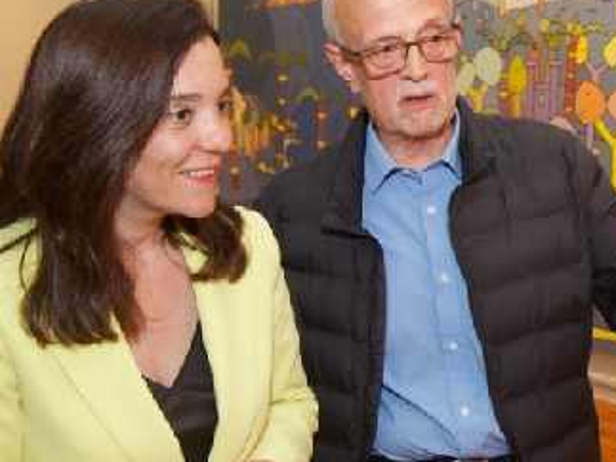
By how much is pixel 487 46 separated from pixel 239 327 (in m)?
4.05

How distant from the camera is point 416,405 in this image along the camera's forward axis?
66.4 inches

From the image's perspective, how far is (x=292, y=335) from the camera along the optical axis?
1.59 meters

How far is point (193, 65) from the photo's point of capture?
138 centimetres

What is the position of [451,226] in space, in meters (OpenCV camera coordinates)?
(0.24, -0.01, 1.68)

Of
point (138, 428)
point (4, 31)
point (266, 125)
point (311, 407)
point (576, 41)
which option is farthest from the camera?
point (4, 31)

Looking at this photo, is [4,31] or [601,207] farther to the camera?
[4,31]

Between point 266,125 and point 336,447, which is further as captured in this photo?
point 266,125

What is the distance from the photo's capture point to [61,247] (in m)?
1.38

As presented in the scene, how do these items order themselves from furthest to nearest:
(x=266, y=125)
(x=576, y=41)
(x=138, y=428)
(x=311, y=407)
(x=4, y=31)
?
(x=4, y=31) > (x=266, y=125) > (x=576, y=41) > (x=311, y=407) > (x=138, y=428)

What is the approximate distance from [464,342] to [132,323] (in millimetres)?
584

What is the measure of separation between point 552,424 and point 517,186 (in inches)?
16.5

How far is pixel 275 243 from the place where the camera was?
162 centimetres

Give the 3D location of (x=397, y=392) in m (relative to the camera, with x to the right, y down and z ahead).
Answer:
(0.15, 0.28, 1.70)

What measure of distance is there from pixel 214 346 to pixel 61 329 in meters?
0.22

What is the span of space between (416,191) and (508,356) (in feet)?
1.12

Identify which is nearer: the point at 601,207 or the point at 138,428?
the point at 138,428

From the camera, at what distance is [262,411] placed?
1464mm

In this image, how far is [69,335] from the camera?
1.31 meters

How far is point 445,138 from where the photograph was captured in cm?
179

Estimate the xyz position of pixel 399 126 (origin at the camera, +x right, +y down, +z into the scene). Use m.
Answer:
(0.16, -0.18, 1.75)

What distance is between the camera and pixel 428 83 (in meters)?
1.73

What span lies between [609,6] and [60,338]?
3836mm
